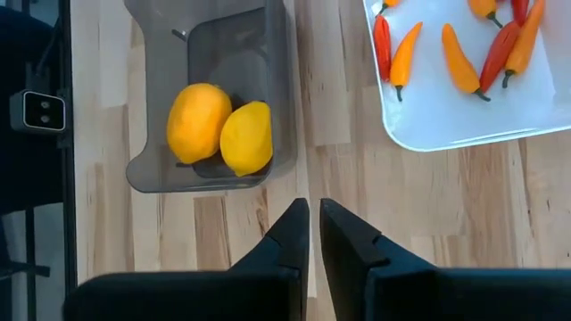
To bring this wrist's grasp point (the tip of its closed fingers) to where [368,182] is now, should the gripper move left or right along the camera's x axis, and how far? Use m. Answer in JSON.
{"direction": "right", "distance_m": 0.060}

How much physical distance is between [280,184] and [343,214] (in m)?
0.203

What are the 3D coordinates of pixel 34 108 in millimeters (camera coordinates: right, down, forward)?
(-303, -62, 338)

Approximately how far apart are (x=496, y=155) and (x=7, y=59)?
23.06 inches

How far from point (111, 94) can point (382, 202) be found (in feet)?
1.140

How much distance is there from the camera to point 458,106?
0.238 m

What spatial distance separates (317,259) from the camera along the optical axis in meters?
0.277

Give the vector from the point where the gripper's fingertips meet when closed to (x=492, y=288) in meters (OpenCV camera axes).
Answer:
(0.014, -0.003, -0.074)

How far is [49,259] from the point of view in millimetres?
1535

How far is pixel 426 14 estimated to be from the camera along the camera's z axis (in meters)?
0.250

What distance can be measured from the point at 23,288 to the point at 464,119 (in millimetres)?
2230

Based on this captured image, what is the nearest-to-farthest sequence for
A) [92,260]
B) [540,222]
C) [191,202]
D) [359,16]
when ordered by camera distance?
1. [540,222]
2. [359,16]
3. [191,202]
4. [92,260]

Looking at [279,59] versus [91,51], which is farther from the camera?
[91,51]

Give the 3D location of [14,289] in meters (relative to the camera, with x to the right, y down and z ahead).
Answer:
(-1.538, 0.715, 1.602)

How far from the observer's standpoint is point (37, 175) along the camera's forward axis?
0.386 meters

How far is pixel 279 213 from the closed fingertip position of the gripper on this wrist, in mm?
185

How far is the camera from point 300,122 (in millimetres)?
287

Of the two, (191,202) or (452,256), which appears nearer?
(452,256)

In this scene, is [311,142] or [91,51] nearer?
[311,142]

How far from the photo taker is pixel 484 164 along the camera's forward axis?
23.7 centimetres

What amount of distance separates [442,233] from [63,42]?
51.4 cm

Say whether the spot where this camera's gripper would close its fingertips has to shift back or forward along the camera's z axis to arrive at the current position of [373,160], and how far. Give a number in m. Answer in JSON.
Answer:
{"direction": "forward", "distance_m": 0.155}

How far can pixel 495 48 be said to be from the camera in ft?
0.746

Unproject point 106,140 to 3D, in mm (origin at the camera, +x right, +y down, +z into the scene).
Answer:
(-232, -26, 362)

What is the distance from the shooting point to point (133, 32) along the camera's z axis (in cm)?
35.6

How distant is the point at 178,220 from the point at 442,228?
267 millimetres

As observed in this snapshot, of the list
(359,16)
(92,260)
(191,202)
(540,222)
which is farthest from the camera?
(92,260)
